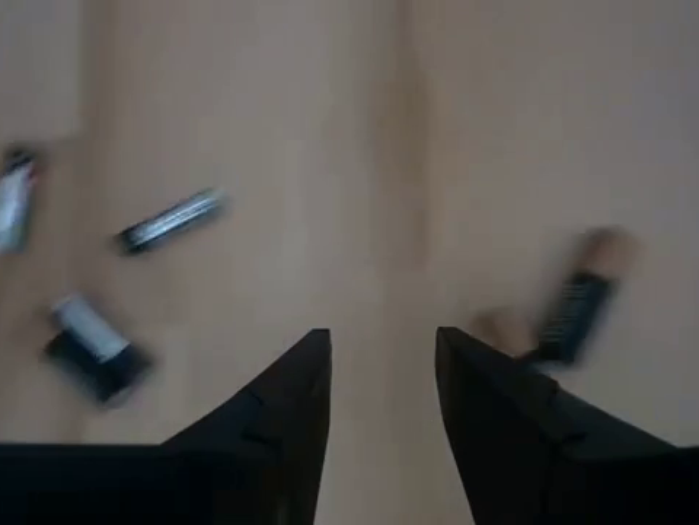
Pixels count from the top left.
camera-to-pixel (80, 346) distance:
6.7 in.
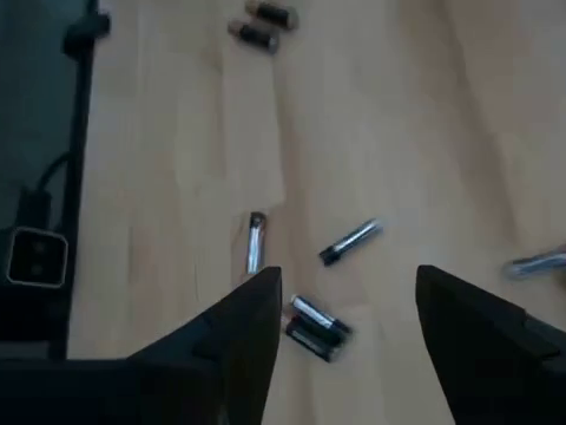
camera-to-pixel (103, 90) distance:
15.2 in.
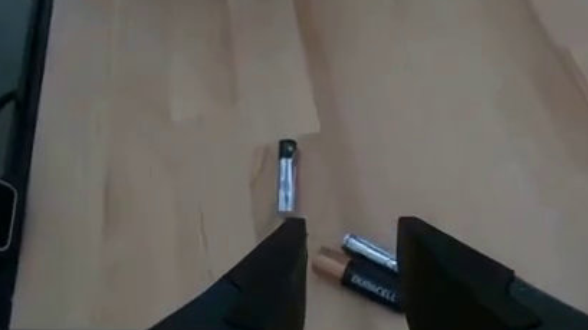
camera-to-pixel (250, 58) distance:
11.9 in.
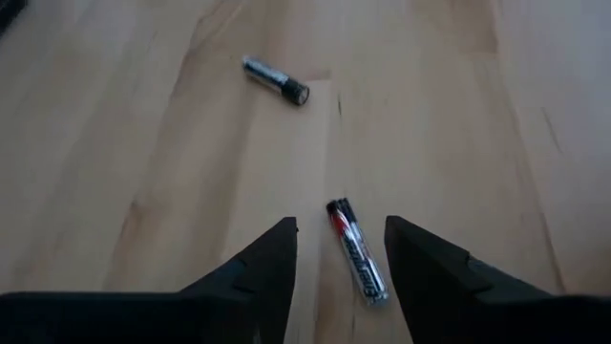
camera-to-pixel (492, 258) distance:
4.8 in.
